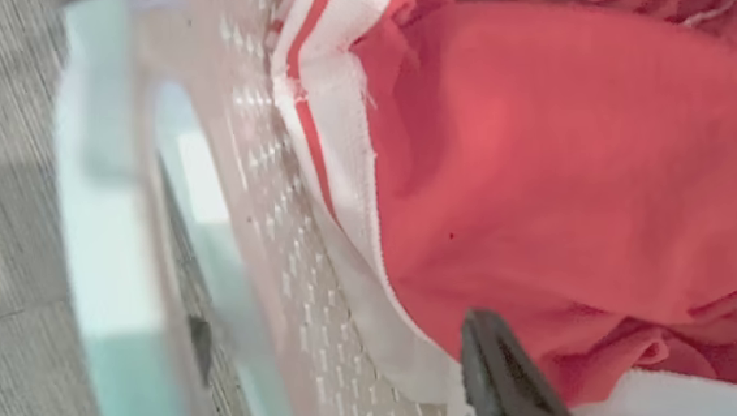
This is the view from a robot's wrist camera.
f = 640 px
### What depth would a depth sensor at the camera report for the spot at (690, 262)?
In camera coordinates, the spot at (690, 262) has a depth of 162 millimetres.

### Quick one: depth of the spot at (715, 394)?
Seen from the camera, the spot at (715, 394) lies at a depth of 177 millimetres.

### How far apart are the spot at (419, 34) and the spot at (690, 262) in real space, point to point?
The direct distance between the spot at (419, 34) and the spot at (690, 262) works out to 89 millimetres.

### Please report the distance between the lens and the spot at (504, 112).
Looking through the camera, the spot at (504, 112) is about 153 millimetres away.

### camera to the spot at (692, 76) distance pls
Seen from the camera, the spot at (692, 76) lies at a depth of 152 millimetres.

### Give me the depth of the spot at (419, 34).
From the look of it, the spot at (419, 34) is 158 millimetres from the camera.

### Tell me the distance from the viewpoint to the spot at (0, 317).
The scene depth at the spot at (0, 317) is 236 millimetres.

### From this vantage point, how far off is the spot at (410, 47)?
From where the picture was taken, the spot at (410, 47) is about 159 millimetres away.

